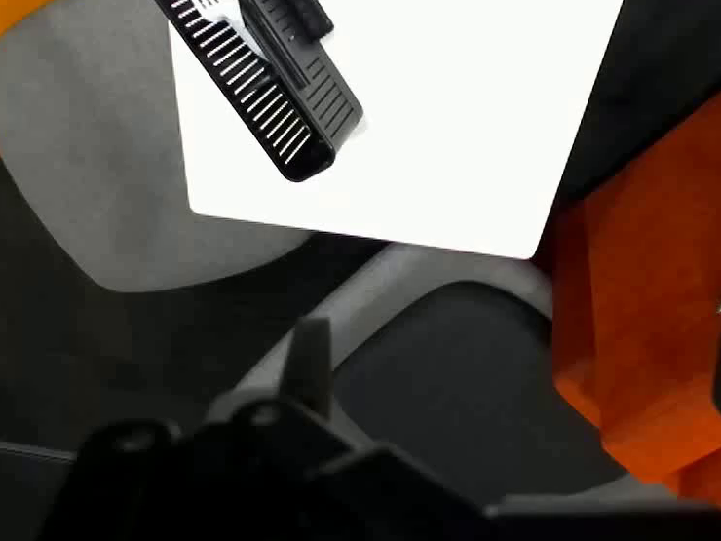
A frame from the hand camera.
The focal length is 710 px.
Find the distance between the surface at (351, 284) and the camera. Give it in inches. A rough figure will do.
43 inches
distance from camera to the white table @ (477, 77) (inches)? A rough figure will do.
28 inches
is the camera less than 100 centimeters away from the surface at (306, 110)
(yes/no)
yes
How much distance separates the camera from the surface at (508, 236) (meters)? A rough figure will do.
0.79 meters
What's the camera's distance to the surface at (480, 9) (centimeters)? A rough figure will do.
67 centimeters
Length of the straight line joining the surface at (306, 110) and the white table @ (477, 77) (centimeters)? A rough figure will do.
18 centimeters
